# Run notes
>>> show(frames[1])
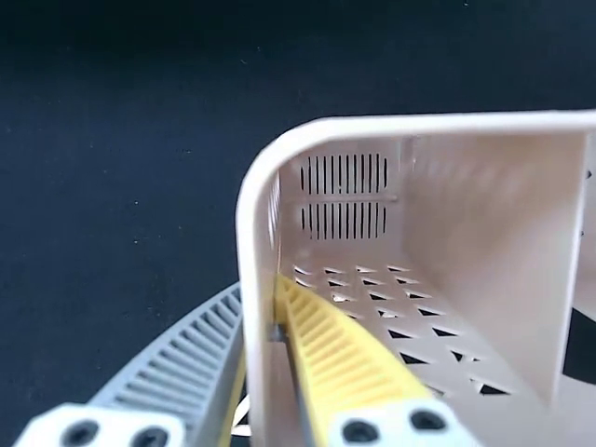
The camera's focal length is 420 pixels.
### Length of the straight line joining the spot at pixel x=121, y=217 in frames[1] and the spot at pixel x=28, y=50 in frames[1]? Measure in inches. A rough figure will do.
4in

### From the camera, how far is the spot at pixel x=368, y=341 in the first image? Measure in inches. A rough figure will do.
The depth is 4in.

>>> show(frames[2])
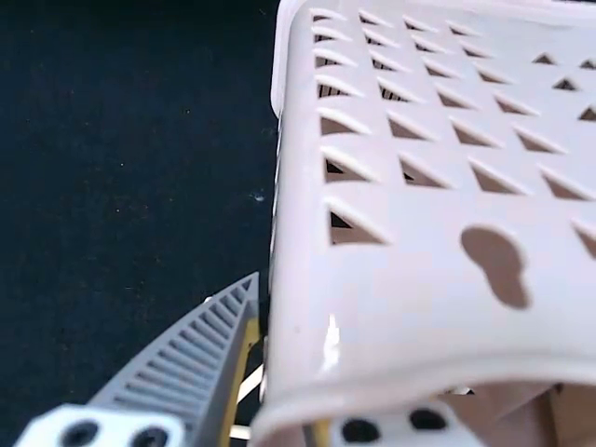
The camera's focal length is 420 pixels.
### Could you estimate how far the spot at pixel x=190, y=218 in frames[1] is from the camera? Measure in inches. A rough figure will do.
Around 8in.

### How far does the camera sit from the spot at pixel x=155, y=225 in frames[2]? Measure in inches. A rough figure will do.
It's 11in away.

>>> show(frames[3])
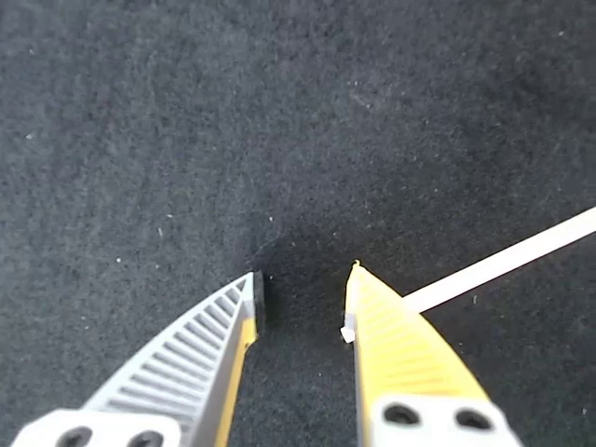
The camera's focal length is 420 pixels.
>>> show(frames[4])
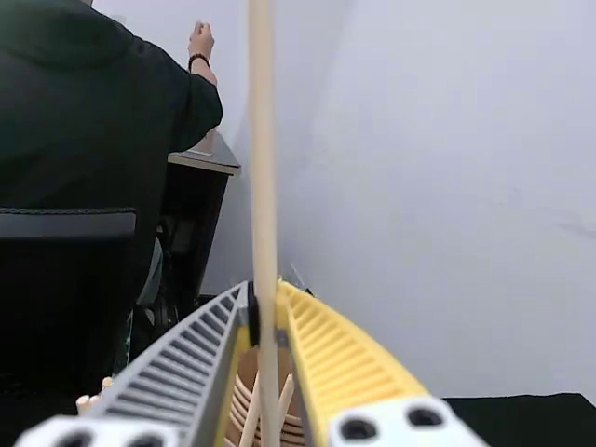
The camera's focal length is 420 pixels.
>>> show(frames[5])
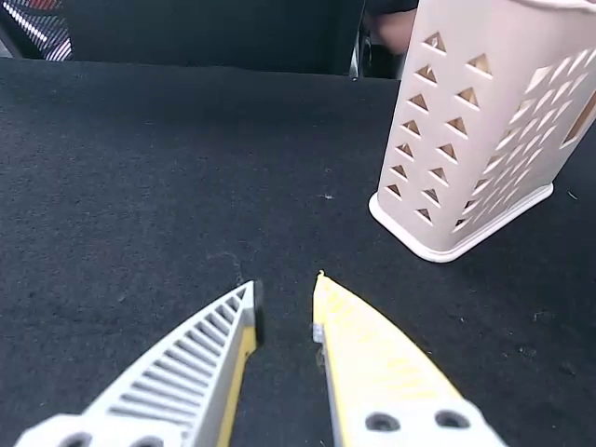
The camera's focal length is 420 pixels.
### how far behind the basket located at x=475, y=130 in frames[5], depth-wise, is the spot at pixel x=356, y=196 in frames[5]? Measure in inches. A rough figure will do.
by 5in

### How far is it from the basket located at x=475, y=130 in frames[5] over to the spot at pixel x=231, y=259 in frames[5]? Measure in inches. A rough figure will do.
6in or so.

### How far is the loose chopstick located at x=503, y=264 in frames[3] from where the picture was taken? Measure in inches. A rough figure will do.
5in, roughly.

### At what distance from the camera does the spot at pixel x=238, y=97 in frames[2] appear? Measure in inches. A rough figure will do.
The camera is 11in from the spot at pixel x=238, y=97 in frames[2].

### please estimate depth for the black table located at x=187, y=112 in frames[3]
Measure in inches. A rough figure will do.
Its depth is about 4in.

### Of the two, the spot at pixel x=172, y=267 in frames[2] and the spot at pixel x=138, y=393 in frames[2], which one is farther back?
The spot at pixel x=172, y=267 in frames[2] is the farther one.

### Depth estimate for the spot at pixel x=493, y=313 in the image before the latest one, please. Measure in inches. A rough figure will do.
It's about 36in away.

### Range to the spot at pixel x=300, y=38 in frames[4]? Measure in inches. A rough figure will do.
That's 63in.

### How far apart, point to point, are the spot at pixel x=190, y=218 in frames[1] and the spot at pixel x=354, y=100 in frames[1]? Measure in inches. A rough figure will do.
approx 4in

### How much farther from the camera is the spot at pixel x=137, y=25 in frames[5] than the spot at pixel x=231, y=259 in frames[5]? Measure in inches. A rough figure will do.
Looks like 7in.

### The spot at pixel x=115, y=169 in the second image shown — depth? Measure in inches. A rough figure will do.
Around 11in.

